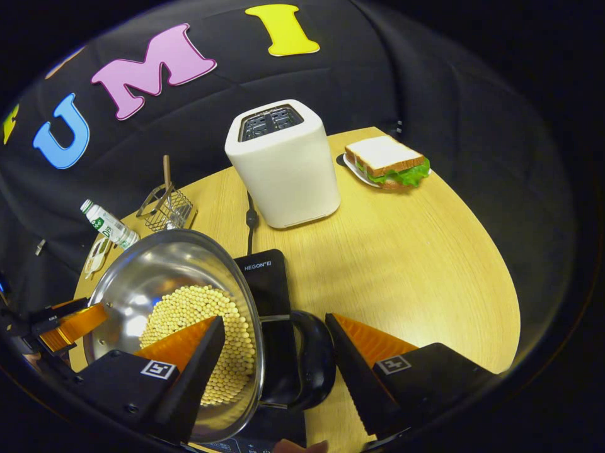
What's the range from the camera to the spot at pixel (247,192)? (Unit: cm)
The spot at pixel (247,192) sits about 41.2 cm away.
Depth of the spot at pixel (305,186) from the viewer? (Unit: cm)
25.9 cm, roughly.
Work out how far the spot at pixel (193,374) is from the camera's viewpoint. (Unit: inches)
That's 2.3 in.
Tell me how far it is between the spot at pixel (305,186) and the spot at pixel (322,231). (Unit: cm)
Best guess: 8.6 cm.
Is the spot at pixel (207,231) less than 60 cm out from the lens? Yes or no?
Yes
